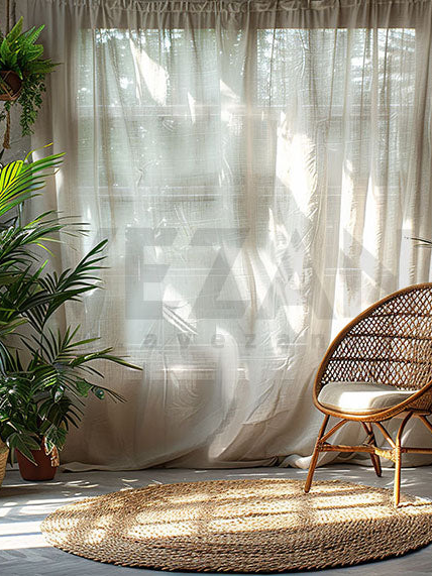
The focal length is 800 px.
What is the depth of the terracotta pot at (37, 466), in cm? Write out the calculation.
Endpoints: (16, 462), (59, 462)
True span ≈ 20.5 cm
Span in the image = 59 − 16 = 43 px
Depth = focal length × true span / span in the image = 800 × 20.5 / 43 = 381.4 cm
